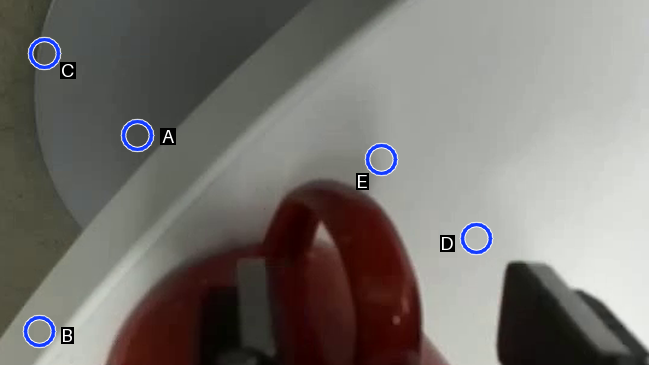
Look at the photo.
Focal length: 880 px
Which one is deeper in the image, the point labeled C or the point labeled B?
the point labeled C
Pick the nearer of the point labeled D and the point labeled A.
the point labeled D
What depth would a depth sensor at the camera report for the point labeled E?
210 millimetres
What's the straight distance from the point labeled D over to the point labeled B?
113 millimetres
